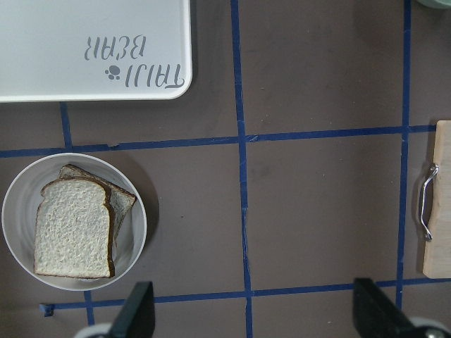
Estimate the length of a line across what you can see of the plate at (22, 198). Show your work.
Real size ≈ 19.6 cm
Opposite edges: (73, 153), (73, 290)
Apparent size = 290 - 153 = 137 px
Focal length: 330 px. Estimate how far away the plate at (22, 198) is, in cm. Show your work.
Distance = focal length · real size / apparent size = 330 · 19.6 / 137 = 47.2 cm
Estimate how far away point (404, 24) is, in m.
0.446
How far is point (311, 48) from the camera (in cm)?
44.8
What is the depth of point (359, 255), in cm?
50.0
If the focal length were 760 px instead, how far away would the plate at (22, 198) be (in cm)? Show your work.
Distance = focal length · real size / apparent size = 760 · 19.6 / 137 = 108.7 cm
